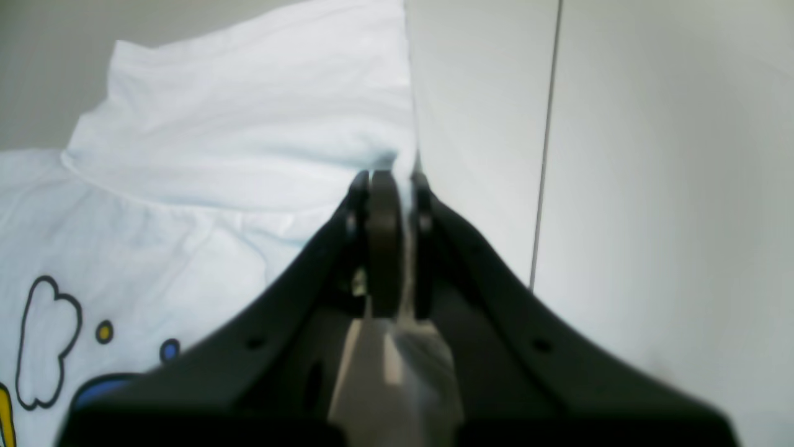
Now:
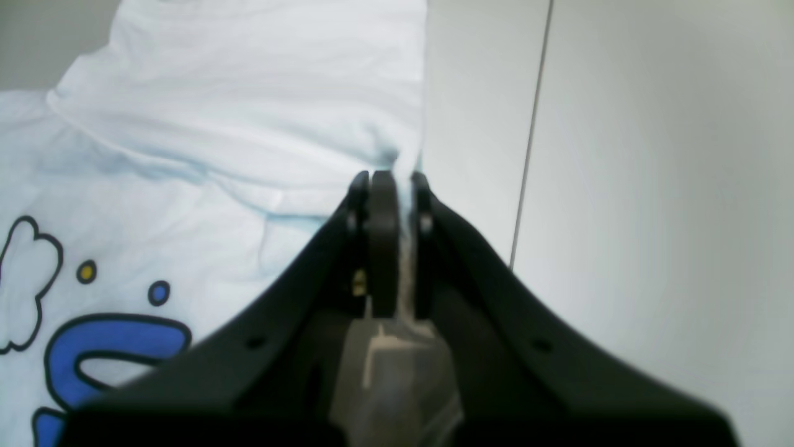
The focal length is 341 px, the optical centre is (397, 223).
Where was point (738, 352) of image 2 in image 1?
[780, 415]
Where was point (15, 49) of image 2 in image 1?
[36, 109]
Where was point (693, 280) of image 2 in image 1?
[726, 333]
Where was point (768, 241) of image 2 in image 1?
out of view
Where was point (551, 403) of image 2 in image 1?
on the gripper
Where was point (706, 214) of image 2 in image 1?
[738, 256]
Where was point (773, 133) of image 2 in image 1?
out of view
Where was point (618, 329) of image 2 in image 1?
hidden
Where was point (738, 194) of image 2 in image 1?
[775, 232]
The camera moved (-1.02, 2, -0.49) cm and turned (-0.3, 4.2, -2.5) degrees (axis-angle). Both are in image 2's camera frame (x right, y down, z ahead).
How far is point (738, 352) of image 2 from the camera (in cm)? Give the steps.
Same point in image 1: (780, 415)
Lens distortion: too large to triangulate
Depth ≈ 12.0 cm
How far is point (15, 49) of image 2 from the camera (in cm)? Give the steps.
Same point in image 1: (36, 109)
Lens distortion: too large to triangulate
Depth ≈ 18.6 cm
